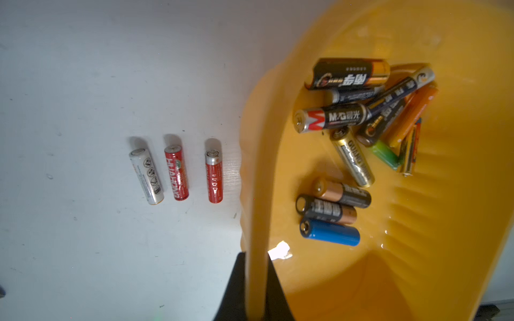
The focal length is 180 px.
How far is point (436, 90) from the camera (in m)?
0.132
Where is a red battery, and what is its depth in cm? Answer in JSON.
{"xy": [174, 153], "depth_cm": 14.2}
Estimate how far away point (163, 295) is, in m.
0.253
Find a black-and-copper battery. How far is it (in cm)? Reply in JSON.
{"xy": [345, 143], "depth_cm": 13.8}
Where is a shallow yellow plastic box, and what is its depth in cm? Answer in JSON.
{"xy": [366, 276], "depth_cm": 19.3}
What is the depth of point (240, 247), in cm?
22.0
